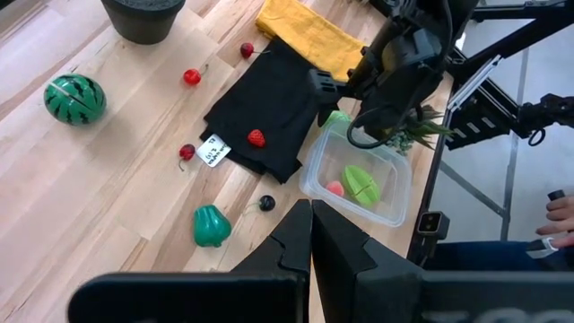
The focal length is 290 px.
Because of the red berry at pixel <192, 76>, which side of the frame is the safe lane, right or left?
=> right
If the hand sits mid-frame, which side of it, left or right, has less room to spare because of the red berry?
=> left
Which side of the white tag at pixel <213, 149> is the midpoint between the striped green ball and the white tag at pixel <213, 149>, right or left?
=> left
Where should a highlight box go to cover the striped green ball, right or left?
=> left
